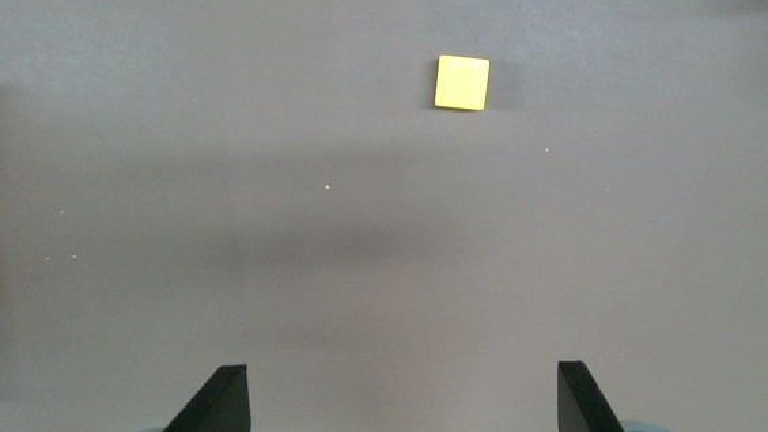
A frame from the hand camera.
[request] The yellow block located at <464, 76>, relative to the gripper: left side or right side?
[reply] right
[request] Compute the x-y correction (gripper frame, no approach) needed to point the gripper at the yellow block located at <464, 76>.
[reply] right: 40 mm and up: 121 mm
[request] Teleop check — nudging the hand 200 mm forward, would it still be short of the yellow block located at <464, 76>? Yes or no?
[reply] yes
